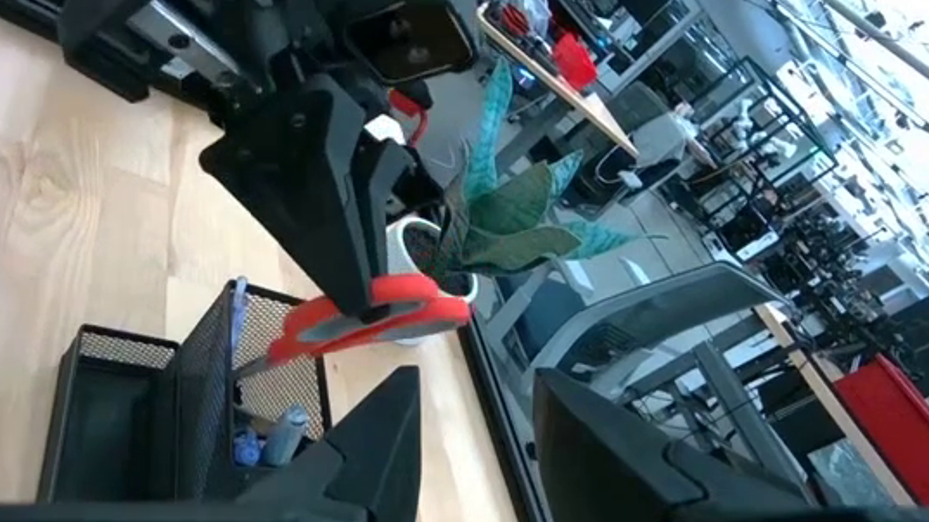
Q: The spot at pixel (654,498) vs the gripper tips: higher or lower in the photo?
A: Lower.
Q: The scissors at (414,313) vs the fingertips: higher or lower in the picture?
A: Higher.
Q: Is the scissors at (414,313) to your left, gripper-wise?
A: Yes.
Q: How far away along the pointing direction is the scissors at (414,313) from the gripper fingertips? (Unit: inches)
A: 3.3
